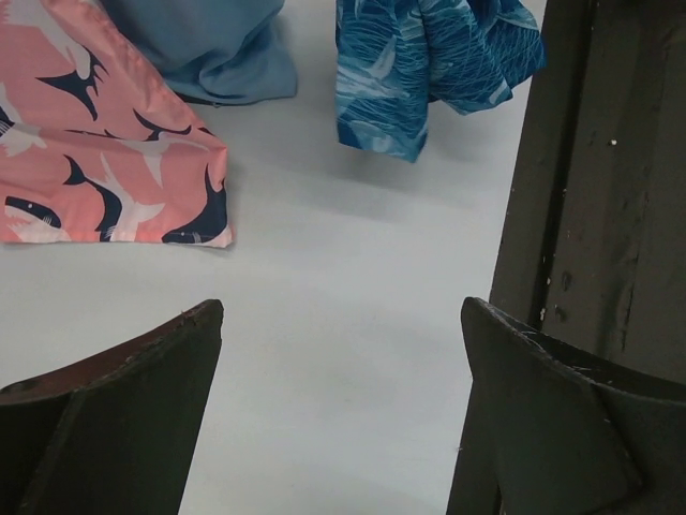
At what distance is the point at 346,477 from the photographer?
1.133 ft

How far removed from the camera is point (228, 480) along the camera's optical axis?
0.37m

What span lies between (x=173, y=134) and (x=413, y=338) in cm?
26.1

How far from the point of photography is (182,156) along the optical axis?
0.38m

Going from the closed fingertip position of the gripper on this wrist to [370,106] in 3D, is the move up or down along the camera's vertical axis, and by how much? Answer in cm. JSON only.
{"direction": "up", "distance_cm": 12.0}

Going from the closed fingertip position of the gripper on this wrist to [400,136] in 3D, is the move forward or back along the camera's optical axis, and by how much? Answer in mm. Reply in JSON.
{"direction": "forward", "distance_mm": 145}

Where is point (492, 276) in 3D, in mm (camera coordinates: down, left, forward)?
(13, -123, 351)

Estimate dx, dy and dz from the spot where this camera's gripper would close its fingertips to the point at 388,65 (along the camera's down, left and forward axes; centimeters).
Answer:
(-13.8, -2.8, 10.8)

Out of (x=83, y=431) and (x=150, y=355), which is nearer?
(x=83, y=431)

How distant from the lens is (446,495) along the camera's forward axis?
328 mm

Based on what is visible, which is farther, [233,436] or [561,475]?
[233,436]

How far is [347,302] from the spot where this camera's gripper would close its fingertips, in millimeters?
224

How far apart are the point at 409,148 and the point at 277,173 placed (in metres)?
0.16

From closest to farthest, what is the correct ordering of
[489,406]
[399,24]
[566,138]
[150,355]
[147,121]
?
[150,355]
[489,406]
[399,24]
[147,121]
[566,138]

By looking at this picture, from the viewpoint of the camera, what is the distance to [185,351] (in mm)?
117

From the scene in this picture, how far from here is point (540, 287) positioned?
345 millimetres

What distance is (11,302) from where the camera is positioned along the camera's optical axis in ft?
1.50

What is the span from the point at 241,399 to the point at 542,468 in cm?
32.8

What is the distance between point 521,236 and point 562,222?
0.110 feet

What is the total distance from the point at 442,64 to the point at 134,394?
0.25 m

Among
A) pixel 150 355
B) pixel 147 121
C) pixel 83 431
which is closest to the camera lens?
pixel 83 431

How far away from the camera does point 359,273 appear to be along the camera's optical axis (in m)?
0.38

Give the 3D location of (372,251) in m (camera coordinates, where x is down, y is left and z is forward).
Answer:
(-0.008, -0.023, 0.377)

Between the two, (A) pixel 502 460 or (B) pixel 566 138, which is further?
(B) pixel 566 138

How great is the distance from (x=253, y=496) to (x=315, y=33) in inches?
17.60

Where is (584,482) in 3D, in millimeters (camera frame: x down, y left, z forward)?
(40, -43, 75)

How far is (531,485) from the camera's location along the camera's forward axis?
9.6 cm
